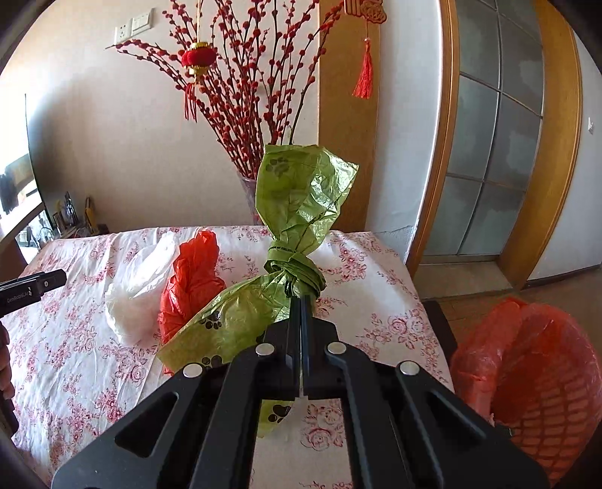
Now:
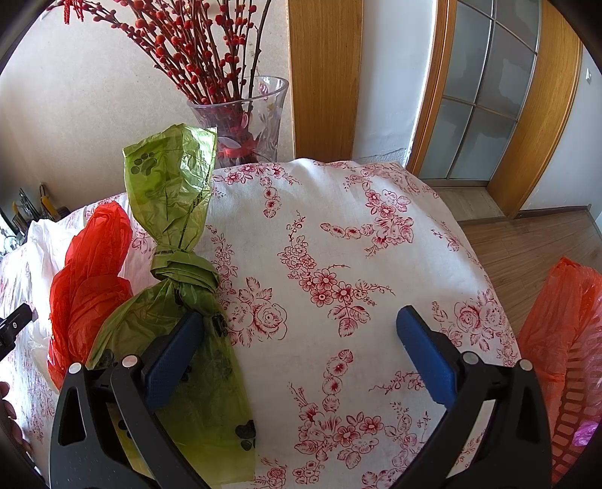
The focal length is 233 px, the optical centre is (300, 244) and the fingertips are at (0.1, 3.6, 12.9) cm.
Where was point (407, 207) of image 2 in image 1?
[364, 258]
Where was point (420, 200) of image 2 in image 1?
[377, 255]
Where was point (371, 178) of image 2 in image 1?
[346, 241]
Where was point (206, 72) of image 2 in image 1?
[254, 155]
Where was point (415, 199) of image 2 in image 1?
[373, 254]
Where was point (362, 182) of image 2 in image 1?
[340, 243]
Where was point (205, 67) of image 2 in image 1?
[253, 151]
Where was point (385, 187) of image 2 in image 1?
[353, 246]
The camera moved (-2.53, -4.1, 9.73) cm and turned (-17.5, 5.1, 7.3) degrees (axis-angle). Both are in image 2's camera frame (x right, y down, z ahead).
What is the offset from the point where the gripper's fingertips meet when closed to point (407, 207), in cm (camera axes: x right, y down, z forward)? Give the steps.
Same point in image 1: (364, 258)
Lens distortion: too large to triangulate
Depth by eye ≈ 13.5 cm
Right of the camera ≈ 6.8 cm
Down from the camera ≈ -2.4 cm
Offset = (right, down, depth) - fingertips = (6.8, -2.4, 13.5) - (0.1, 3.6, 12.9) = (6.7, -6.0, 0.6) cm
Between the fingers? no
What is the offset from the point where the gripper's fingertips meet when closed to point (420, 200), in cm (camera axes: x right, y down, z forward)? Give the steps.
Same point in image 1: (377, 255)
Lens distortion: too large to triangulate
Depth by eye ≈ 14.5 cm
Right of the camera ≈ 8.4 cm
Down from the camera ≈ -3.1 cm
Offset = (right, down, depth) - fingertips = (8.4, -3.1, 14.5) - (0.1, 3.6, 12.9) = (8.3, -6.7, 1.6) cm
Between the fingers? no
